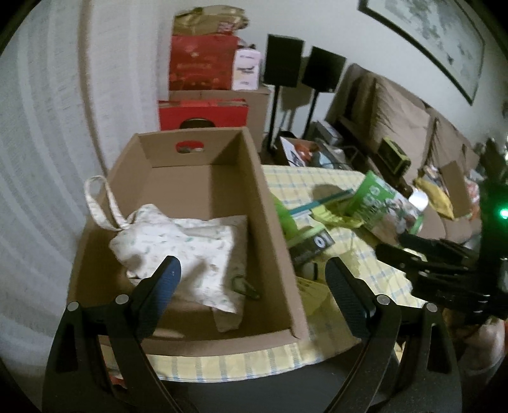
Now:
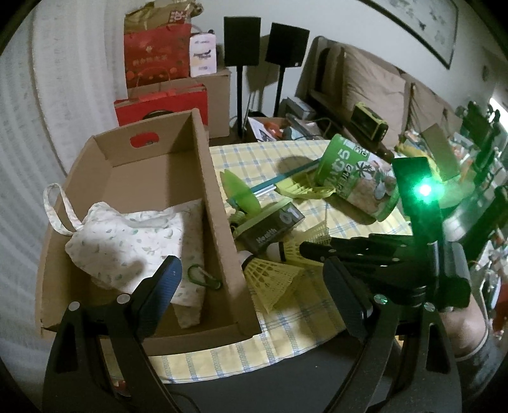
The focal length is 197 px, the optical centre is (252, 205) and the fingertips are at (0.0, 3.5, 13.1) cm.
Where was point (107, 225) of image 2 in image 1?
[161, 229]
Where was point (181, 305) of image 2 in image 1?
[225, 311]
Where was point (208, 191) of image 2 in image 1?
[266, 210]
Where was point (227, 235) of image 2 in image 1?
[283, 252]
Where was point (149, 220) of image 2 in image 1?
[196, 229]
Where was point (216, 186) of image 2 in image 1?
[272, 206]
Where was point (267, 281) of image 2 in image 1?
[304, 296]
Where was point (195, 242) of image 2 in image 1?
[241, 255]
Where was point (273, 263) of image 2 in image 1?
[308, 280]
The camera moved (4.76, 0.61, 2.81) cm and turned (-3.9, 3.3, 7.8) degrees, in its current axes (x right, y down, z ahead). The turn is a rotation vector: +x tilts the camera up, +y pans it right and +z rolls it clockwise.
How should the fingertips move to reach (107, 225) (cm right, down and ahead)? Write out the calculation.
Same point in image 1: (161, 229)
Lens distortion: too large to triangulate
Depth by eye ≈ 17.2 cm
Right of the camera ≈ -15.9 cm
Down from the camera ≈ 2.2 cm
Offset = (right, down, depth) - fingertips = (-15.9, 2.2, 17.2) - (0.0, 3.5, 13.1) = (-15.9, -1.3, 4.1) cm
Would closing now pinch that exact spot? no
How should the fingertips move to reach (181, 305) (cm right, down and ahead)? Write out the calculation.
Same point in image 1: (225, 311)
Lens distortion: too large to triangulate
Depth by eye ≈ 17.7 cm
Right of the camera ≈ -7.5 cm
Down from the camera ≈ 10.5 cm
Offset = (right, down, depth) - fingertips = (-7.5, 10.5, 17.7) - (0.0, 3.5, 13.1) = (-7.5, 7.0, 4.6) cm
Would closing now pinch that exact spot? no
